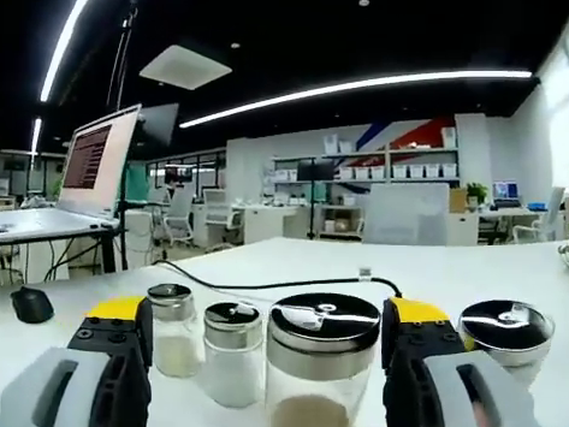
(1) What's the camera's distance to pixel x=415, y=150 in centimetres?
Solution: 423
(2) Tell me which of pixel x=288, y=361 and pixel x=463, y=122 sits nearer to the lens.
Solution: pixel x=288, y=361
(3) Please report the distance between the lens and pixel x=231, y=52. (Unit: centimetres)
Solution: 265
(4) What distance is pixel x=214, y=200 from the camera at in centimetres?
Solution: 390
